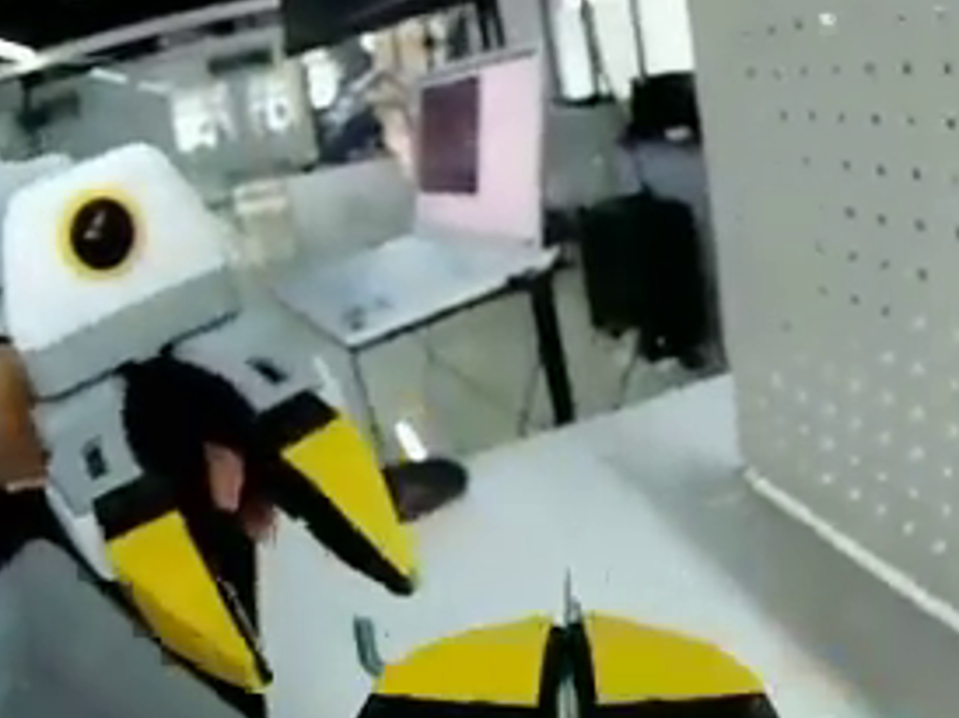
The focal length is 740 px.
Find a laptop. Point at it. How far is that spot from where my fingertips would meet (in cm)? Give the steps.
Where the fingertips would meet: at (627, 574), depth ≈ 12.8 cm
Laptop: at (470, 155), depth ≈ 93.9 cm
Forward = object depth - fingertip depth = 93.9 - 12.8 = 81.1 cm
Right of the fingertips ≈ -13.3 cm
Down from the fingertips ≈ -20.4 cm
Total distance = √(forward² + right² + down²) = √(81.1² + (-13.3)² + (-20.4)²) = 84.7 cm
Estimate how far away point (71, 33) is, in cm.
496.7
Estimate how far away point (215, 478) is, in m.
0.211
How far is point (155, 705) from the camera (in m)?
0.291
